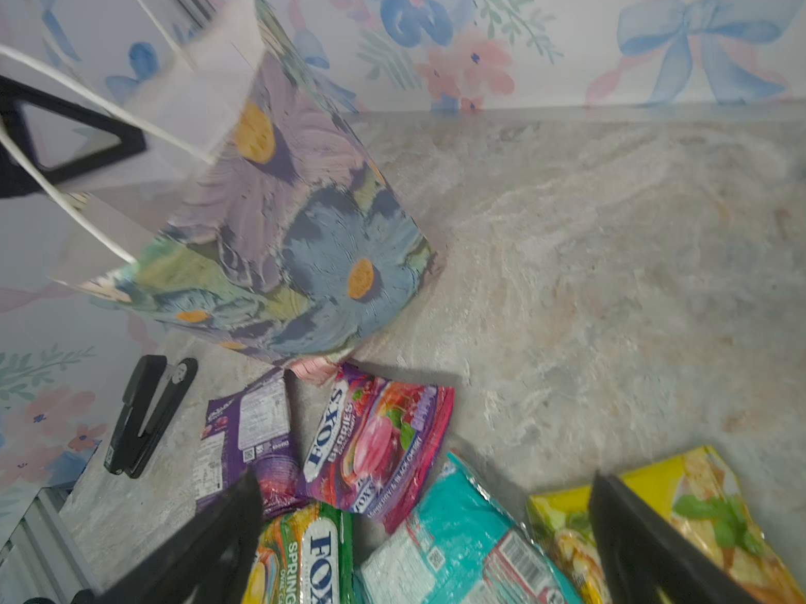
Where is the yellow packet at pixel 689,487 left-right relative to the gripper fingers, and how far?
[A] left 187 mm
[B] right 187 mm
B
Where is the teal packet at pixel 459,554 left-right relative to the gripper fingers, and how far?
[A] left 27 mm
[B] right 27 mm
B
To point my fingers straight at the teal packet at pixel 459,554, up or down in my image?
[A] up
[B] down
B
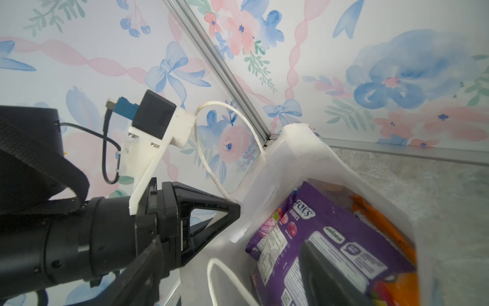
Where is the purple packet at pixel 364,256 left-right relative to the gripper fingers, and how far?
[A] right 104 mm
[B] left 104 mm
A
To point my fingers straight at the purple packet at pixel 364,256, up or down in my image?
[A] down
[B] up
A
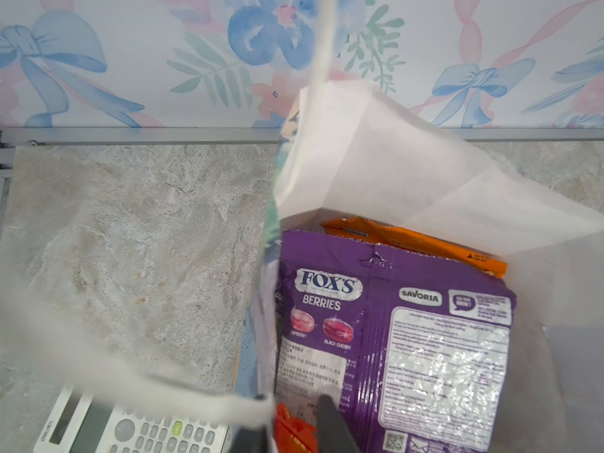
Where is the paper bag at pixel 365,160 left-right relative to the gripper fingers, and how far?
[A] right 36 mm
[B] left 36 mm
A
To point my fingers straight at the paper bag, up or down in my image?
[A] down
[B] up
B
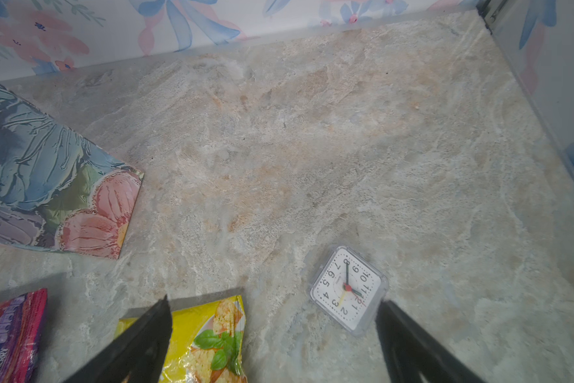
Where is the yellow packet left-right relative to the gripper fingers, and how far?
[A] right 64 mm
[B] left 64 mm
B
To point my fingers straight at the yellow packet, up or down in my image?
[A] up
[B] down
B
